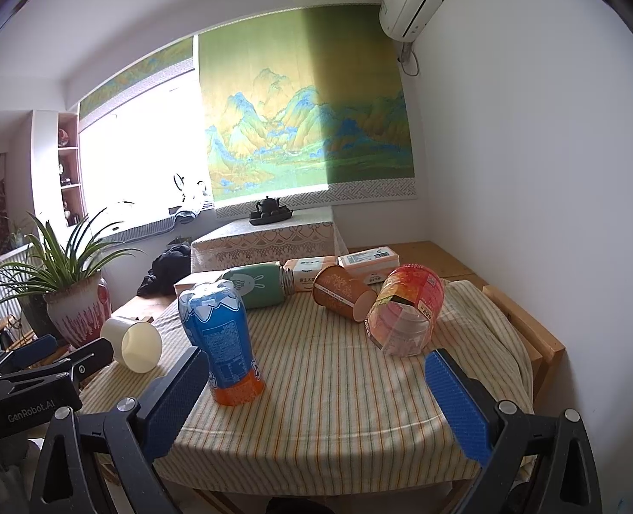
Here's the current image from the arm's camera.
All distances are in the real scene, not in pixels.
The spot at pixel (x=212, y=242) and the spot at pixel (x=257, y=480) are 3.8 feet apart.
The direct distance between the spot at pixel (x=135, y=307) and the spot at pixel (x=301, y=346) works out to 4.8 feet.
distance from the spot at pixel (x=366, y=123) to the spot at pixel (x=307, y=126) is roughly 1.3 feet
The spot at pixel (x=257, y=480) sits 0.6 feet from the camera.
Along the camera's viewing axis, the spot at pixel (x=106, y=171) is 7.4 feet out.
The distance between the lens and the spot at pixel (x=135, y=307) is 4.3 feet.
